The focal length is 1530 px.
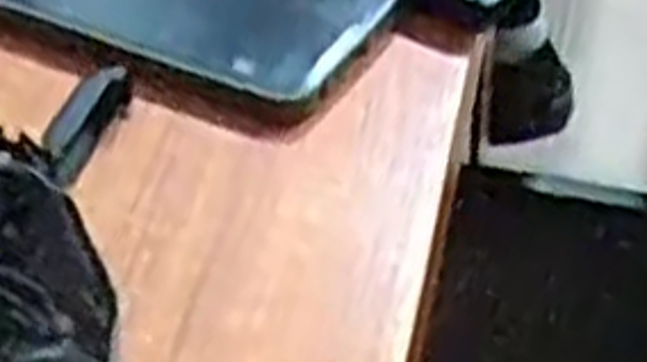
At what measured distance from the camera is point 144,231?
1.557 feet

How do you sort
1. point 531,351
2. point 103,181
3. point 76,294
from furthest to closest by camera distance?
point 531,351 > point 103,181 > point 76,294

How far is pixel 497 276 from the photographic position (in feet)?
2.99

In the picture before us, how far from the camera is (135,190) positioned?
490 mm

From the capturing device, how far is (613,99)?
4.713ft

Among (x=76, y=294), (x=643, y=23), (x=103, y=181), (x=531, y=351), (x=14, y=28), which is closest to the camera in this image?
(x=76, y=294)

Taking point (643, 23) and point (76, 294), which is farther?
point (643, 23)

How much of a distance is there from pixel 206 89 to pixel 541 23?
893mm

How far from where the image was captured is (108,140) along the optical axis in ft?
1.68

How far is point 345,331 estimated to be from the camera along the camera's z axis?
0.44 metres

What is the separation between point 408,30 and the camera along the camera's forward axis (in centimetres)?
54.7

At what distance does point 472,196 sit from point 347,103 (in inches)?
16.85

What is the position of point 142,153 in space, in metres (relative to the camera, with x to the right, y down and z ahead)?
(-0.060, -0.009, 0.504)

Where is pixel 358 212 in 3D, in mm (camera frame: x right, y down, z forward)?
(11, 10, 477)

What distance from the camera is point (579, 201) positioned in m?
0.92

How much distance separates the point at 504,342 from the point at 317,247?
0.45 metres

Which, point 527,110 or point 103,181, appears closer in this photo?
point 103,181

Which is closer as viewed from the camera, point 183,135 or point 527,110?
point 183,135

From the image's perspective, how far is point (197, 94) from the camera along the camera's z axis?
519 millimetres

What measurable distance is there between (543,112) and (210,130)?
95.5 centimetres

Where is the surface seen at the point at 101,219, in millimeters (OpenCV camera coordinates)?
(-70, 12, 479)

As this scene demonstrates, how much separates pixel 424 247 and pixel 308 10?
120 mm
